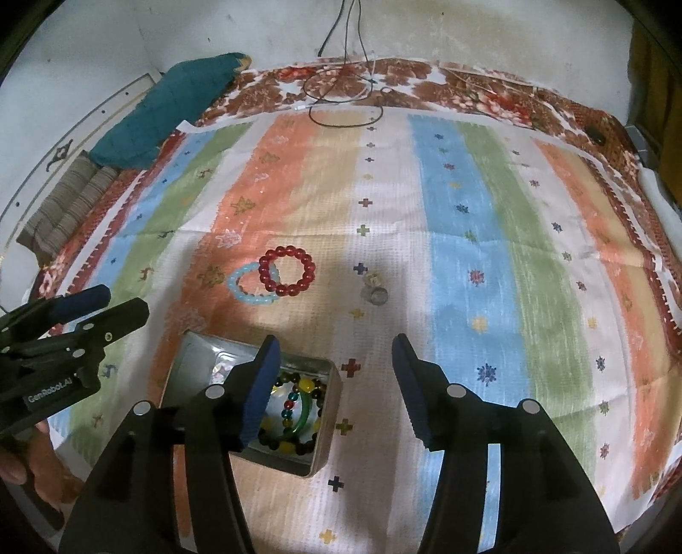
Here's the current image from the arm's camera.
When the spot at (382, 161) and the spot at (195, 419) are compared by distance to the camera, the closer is the spot at (195, 419).
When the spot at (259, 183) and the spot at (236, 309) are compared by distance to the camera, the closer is the spot at (236, 309).
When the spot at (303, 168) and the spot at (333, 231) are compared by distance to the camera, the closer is the spot at (333, 231).
